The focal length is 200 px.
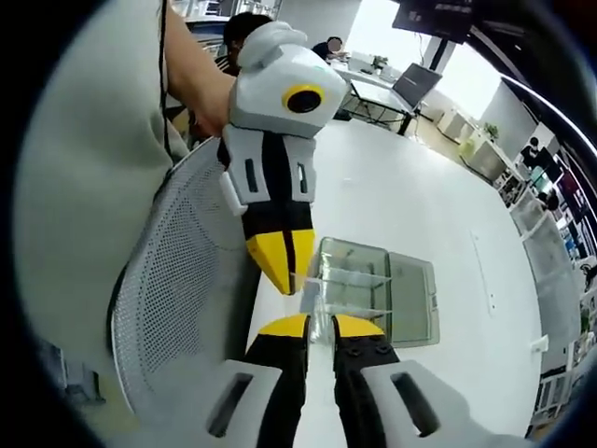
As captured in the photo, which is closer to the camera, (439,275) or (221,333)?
(221,333)

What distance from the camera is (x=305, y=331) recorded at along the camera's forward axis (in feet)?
0.28

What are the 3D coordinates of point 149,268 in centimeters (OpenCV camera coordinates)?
(-16.7, 4.2, 14.6)

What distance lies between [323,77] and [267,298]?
0.28 m

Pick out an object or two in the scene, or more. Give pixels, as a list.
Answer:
- clear compartmented guide fixture (378, 289)

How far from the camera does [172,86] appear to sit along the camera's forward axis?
14.6 centimetres

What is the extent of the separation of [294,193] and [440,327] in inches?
14.93

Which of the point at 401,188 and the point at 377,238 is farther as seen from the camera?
the point at 401,188

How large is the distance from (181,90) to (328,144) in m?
0.46

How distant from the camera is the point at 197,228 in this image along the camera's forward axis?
23.9 cm

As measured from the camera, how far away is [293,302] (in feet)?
0.45

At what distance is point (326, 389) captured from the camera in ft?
0.70

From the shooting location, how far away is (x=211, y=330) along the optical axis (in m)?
0.22

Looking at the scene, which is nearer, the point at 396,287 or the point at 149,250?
the point at 149,250

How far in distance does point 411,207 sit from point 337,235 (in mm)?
244

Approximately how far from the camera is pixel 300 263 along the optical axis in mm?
140

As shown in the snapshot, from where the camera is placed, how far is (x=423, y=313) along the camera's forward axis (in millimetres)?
298

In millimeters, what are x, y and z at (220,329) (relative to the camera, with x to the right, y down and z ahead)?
(-133, 146, 233)
